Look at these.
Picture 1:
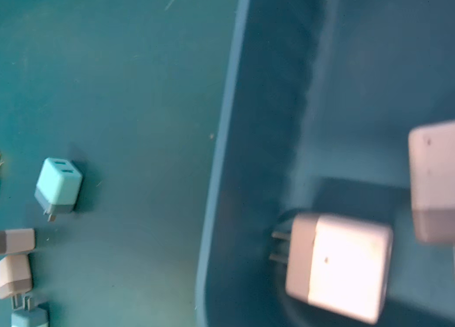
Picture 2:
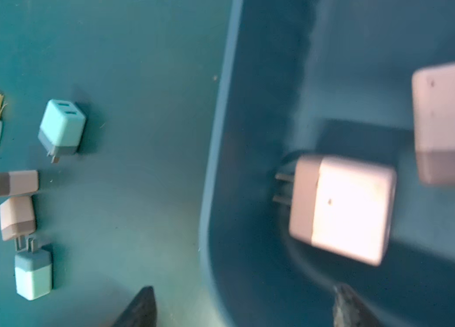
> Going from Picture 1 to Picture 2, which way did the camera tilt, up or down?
Down.
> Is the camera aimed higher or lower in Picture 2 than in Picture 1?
Lower.
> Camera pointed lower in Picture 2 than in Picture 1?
Yes.
